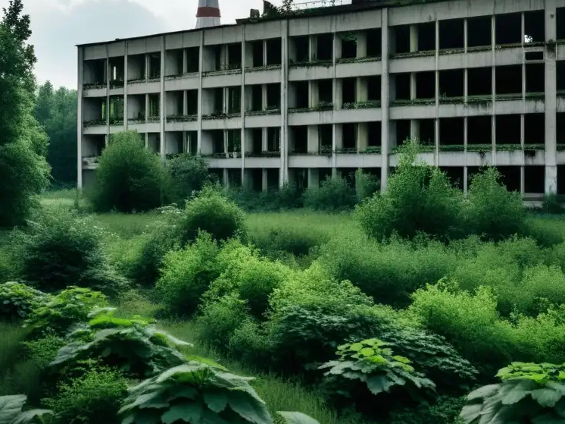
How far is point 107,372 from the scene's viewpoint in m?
8.12

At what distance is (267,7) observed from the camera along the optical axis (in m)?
52.0

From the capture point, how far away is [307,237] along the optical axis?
23.5 m

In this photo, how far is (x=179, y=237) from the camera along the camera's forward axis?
21689 mm

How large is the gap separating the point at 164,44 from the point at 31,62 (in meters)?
21.2

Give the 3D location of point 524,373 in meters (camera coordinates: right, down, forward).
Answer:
(2.73, 1.82, 7.51)

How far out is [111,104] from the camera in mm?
56493

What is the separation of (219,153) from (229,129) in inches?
73.7

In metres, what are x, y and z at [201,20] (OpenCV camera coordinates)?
(-6.95, -16.42, 59.14)

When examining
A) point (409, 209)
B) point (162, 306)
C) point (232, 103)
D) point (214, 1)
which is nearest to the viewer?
point (162, 306)

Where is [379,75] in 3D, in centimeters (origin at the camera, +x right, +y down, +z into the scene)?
(588, -830, 4132)

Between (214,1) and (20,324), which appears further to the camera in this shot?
(214,1)

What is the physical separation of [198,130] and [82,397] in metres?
42.2

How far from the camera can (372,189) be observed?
38384 mm

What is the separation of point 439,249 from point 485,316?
25.3ft

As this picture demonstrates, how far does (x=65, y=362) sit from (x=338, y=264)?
8.44 metres

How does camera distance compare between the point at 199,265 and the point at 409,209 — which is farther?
the point at 409,209

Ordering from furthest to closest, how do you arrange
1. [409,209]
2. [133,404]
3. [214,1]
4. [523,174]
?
[214,1], [523,174], [409,209], [133,404]

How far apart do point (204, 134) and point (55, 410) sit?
4171cm

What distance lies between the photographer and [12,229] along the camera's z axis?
2838 cm

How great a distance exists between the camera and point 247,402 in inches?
255

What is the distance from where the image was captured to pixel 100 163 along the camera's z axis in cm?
4310

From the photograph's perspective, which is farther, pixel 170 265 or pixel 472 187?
pixel 472 187
